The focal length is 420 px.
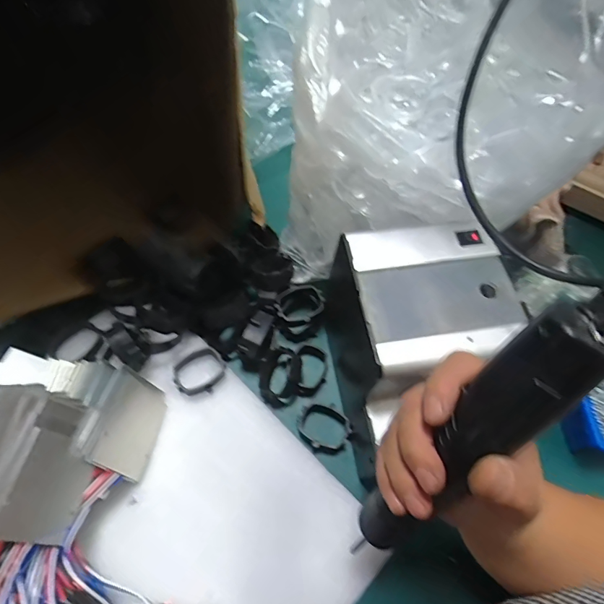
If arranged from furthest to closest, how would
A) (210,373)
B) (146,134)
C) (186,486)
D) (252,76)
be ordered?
(252,76) > (146,134) > (210,373) > (186,486)

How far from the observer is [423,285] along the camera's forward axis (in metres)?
0.320

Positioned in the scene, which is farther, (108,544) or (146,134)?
(146,134)

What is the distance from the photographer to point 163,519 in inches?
13.87

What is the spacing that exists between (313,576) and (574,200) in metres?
0.520

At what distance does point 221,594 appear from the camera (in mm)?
335

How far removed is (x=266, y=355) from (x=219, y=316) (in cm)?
6.1

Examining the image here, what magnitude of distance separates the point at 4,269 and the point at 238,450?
29.3 centimetres

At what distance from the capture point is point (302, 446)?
1.264 feet

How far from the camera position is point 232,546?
351 millimetres

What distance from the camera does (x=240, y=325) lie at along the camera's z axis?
410mm

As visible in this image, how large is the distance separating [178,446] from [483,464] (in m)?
0.279

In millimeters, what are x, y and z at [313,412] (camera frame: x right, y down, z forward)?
(11, 106, 398)

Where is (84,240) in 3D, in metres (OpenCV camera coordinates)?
(-0.227, -0.064, 0.434)

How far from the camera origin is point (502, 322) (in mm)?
307

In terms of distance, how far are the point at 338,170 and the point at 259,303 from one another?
0.152m

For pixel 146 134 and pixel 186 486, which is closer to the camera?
pixel 186 486

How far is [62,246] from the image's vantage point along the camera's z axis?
1.412ft

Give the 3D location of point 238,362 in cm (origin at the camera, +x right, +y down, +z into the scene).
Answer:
(-6.6, 6.2, 42.8)

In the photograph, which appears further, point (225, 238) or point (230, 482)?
point (225, 238)

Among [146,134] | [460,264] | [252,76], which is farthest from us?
[252,76]

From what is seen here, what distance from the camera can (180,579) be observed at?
335mm

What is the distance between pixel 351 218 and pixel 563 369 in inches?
9.46
